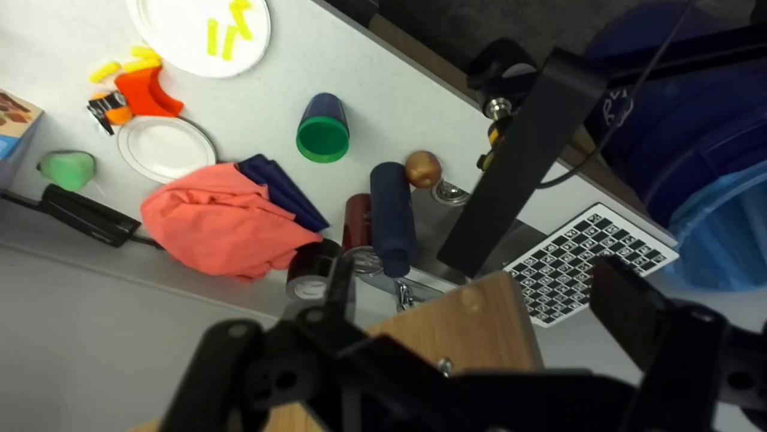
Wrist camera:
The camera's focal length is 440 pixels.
What's the cloth at (x=225, y=231)'s width? [centimeters] A rough figure will do. Write numbers in words.
twenty-seven centimetres
